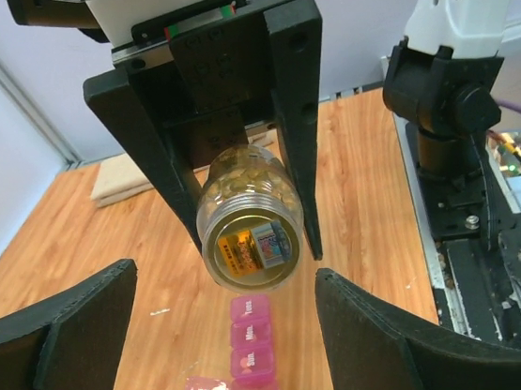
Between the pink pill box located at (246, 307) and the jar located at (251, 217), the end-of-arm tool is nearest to the jar.
